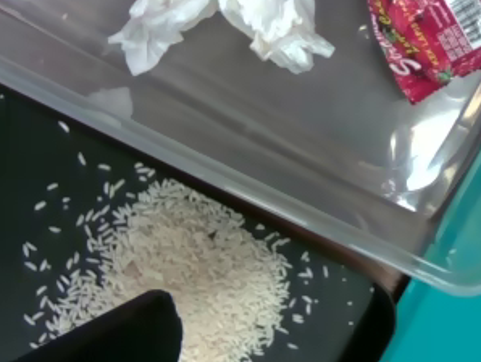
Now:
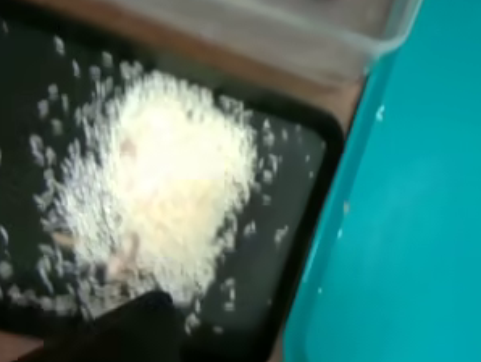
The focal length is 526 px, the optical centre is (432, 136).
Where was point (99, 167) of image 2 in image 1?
[99, 289]
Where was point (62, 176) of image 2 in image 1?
[57, 296]
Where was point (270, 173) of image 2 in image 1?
[301, 318]
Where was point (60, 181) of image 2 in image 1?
[54, 302]
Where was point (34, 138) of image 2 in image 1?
[28, 246]
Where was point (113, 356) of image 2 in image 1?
on the gripper
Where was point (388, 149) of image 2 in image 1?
[450, 303]
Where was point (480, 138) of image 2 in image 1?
out of view
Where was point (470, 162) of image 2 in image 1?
out of view
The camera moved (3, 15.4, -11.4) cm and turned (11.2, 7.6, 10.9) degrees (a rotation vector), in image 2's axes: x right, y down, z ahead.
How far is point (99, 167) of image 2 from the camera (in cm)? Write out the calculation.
Same point in image 1: (99, 289)
Lens distortion: small
Corrected for the turn = (99, 289) rotated by (-11.2, -7.6, -10.9) degrees = (5, 515)
Parallax in y = 515 - 167 = 348 px
Pixels from centre = 515 - 136 = 379 px
Depth = (focal length * move down - pixels from centre * move ahead) / parallax = (526 * 15.4 - 379 * (-11.4)) / 348 = (8100.4 - (-4320.6)) / 348 = 12421 / 348 = 35.7 cm
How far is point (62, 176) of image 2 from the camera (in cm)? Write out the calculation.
Same point in image 1: (57, 296)
Lens distortion: too large to triangulate
Depth by eye: about 34.7 cm
